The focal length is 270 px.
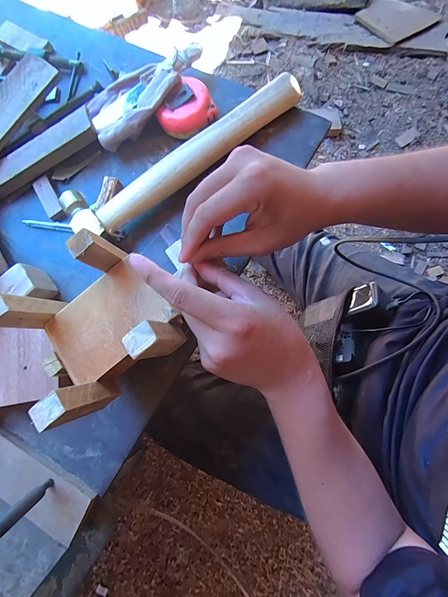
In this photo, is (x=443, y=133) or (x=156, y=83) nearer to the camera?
(x=156, y=83)

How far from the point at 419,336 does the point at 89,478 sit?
41.7cm

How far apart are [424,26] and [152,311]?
6.144 ft

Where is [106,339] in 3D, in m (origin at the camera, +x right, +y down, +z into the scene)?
(-0.100, 0.035, 0.232)

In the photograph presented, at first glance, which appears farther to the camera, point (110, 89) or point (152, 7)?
point (152, 7)

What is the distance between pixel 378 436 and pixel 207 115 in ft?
1.429

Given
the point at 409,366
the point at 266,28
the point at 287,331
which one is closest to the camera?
the point at 287,331

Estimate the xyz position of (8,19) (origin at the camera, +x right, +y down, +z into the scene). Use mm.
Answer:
(-313, -404, 398)

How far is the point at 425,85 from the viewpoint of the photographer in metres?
1.187

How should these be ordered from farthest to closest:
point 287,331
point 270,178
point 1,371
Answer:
point 1,371
point 287,331
point 270,178

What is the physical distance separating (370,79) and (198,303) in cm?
156.8

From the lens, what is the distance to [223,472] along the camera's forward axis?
1.375 ft

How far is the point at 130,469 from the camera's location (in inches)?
32.38

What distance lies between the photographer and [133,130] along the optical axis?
315 mm

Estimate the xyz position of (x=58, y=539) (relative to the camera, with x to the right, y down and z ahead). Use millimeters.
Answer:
(-155, 227, 257)

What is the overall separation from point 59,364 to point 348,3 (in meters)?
1.882

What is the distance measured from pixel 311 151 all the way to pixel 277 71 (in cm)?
129.1

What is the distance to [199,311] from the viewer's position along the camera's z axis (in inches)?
7.30

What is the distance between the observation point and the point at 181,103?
309 millimetres

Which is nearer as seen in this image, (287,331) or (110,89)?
(287,331)

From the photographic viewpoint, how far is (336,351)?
404mm

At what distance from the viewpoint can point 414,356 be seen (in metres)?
0.343

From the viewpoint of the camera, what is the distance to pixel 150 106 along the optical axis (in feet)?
1.004
